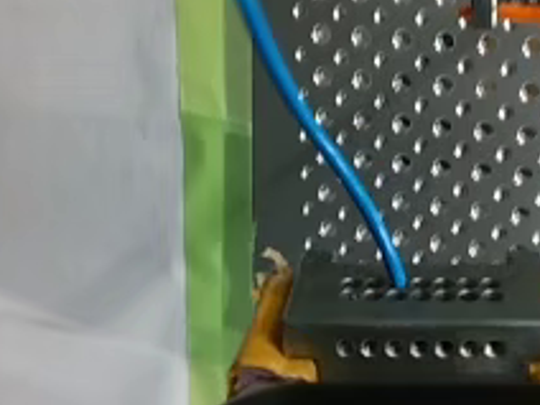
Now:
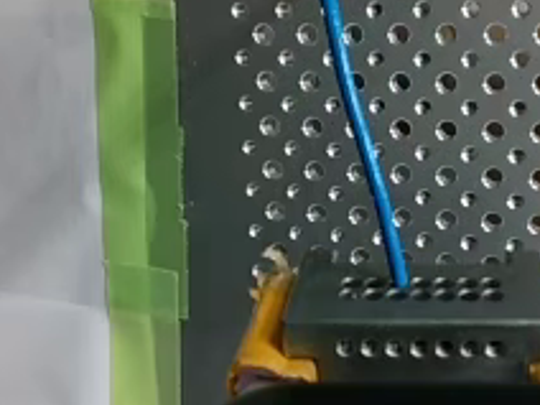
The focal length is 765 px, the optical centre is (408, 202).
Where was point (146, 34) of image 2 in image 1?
[226, 147]
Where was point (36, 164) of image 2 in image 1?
[129, 237]
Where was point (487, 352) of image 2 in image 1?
moved
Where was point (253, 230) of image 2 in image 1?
hidden
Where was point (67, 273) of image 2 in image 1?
[153, 326]
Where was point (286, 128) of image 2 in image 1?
[344, 232]
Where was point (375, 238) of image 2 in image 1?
hidden
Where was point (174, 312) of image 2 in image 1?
hidden
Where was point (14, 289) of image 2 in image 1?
[108, 332]
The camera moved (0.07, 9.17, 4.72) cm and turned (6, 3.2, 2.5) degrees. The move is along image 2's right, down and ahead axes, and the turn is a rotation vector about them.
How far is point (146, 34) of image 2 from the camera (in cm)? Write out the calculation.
Match in image 1: (226, 147)
Lens distortion: small
Without the rotation = (226, 147) rotated by (-6, -3.2, -2.5) degrees = (180, 236)
Shift in y = 236 - 34 = 202 px
Pixels from centre = 236 - 202 = 34 px
Depth = (focal length * move down - pixels from centre * move ahead) / shift = (765 * 9.17 - 34 * 4.72) / 202 = (7015.05 - 160.48) / 202 = 6854.57 / 202 = 33.9 cm
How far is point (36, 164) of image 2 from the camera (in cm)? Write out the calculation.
Match in image 1: (129, 237)
Lens distortion: small
Without the rotation = (129, 237) rotated by (-6, -3.2, -2.5) degrees = (80, 333)
Shift in y = 333 - 164 = 169 px
Pixels from centre = 333 - 202 = 131 px
Depth = (focal length * move down - pixels from centre * move ahead) / shift = (765 * 9.17 - 131 * 4.72) / 169 = (7015.05 - 618.32) / 169 = 6396.73 / 169 = 37.9 cm
